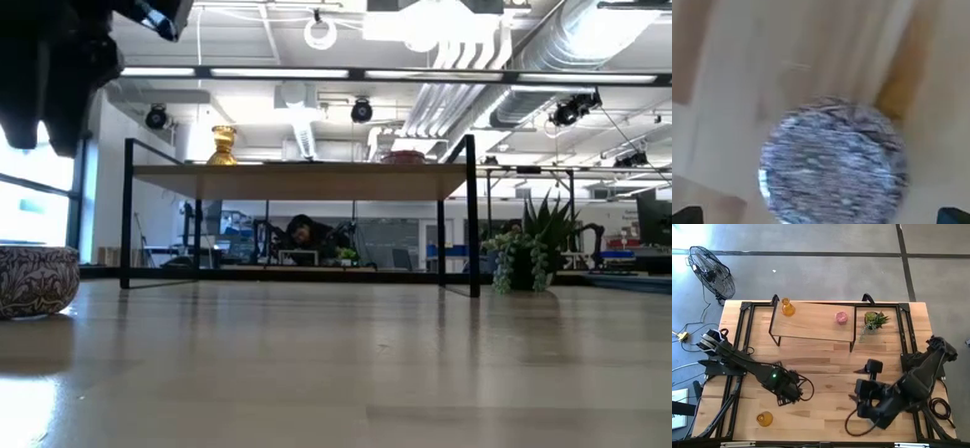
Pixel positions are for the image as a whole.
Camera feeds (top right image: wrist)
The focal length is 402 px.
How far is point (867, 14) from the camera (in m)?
0.181
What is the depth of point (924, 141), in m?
0.195
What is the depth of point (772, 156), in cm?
17.2
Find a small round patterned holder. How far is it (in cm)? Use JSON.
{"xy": [833, 170], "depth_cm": 16.6}
